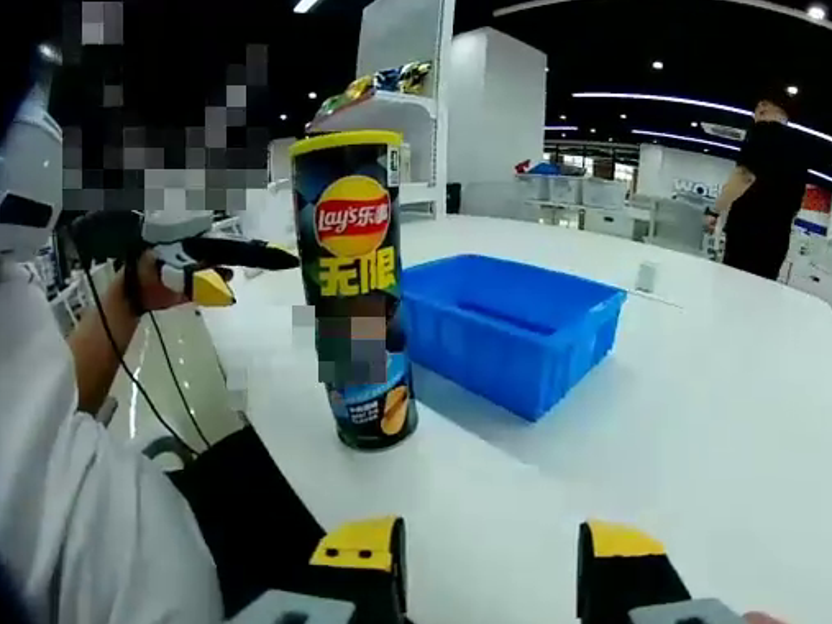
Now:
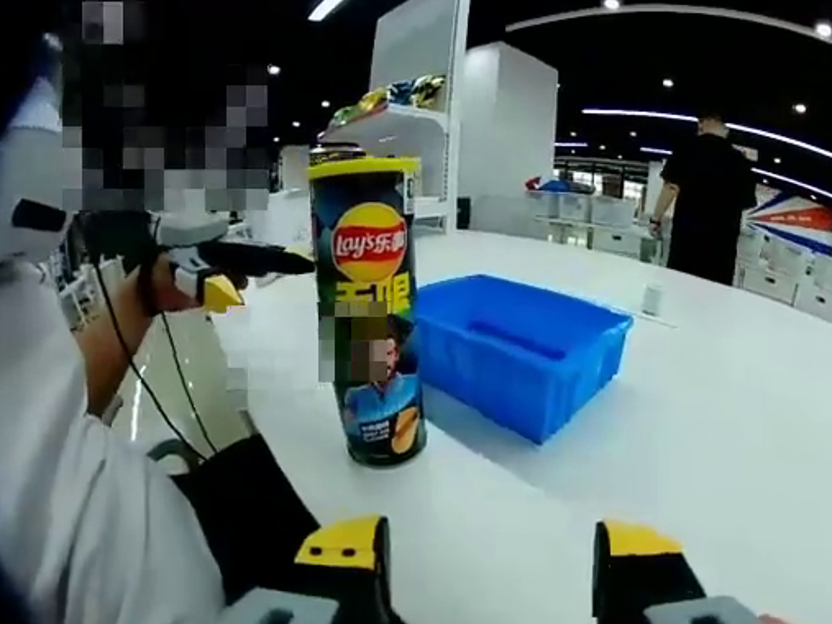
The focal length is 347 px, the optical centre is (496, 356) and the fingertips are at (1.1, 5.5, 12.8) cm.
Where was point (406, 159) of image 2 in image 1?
[389, 133]
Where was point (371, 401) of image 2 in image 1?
[358, 381]
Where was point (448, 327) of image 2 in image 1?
[437, 305]
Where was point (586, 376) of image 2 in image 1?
[580, 350]
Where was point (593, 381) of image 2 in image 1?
[587, 357]
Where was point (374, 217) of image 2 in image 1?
[358, 190]
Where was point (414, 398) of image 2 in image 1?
[403, 377]
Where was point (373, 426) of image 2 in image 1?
[361, 407]
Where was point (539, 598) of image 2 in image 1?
[531, 584]
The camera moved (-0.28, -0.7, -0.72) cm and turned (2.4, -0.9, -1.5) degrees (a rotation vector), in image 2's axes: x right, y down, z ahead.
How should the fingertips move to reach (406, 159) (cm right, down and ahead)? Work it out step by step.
In image 1: (389, 133)
Lens distortion: too large to triangulate
Estimated depth ≈ 16.5 cm
Right of the camera ≈ -5.0 cm
Down from the camera ≈ -10.9 cm
From the fingertips = (right, down, depth) - fingertips = (-5.0, -10.9, 16.5) - (1.1, 5.5, 12.8) = (-6.1, -16.4, 3.7) cm
Would closing now pinch that exact spot? no
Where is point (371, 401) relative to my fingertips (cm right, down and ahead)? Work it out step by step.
In image 1: (358, 381)
Lens distortion: small
Without the rotation = (358, 381) rotated by (-2.4, 0.9, 1.5) degrees = (363, 392)
Shift in y = 392 - 401 = -9 px, too small to triangulate
Estimated depth ≈ 21.6 cm
Right of the camera ≈ -8.2 cm
Down from the camera ≈ 3.0 cm
From the fingertips = (right, down, depth) - fingertips = (-8.2, 3.0, 21.6) - (1.1, 5.5, 12.8) = (-9.3, -2.5, 8.8) cm
Would closing now pinch that exact spot? no
